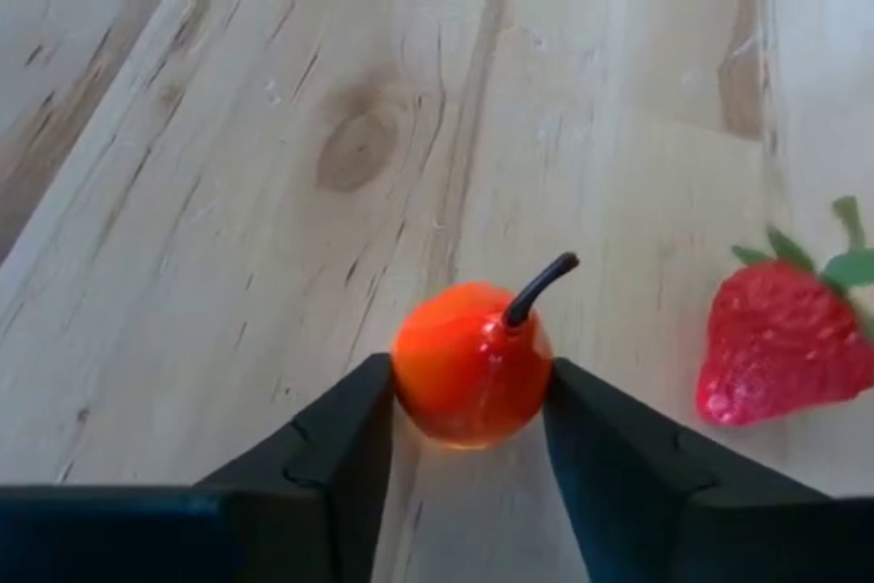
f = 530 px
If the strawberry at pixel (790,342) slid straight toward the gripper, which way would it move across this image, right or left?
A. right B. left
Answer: B. left
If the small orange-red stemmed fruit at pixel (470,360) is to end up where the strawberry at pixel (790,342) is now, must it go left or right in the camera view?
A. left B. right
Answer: B. right
